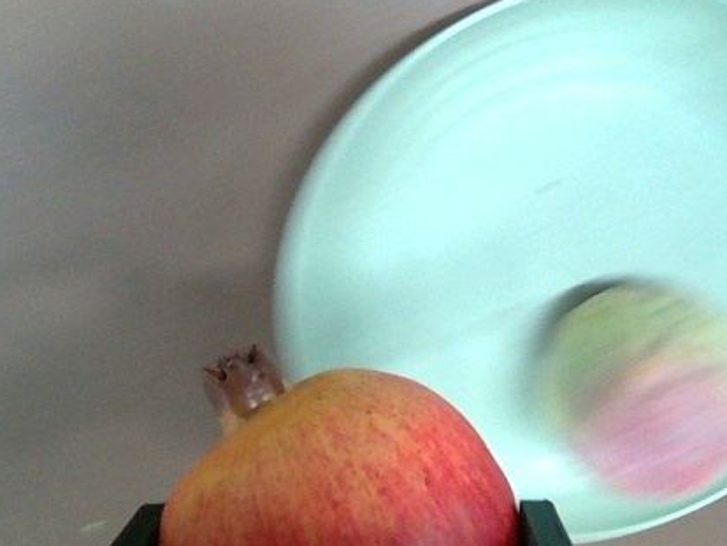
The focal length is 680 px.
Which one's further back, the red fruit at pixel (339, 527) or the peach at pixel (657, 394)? the peach
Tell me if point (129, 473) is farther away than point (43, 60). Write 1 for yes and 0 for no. 1
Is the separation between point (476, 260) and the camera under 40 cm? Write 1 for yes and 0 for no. 1
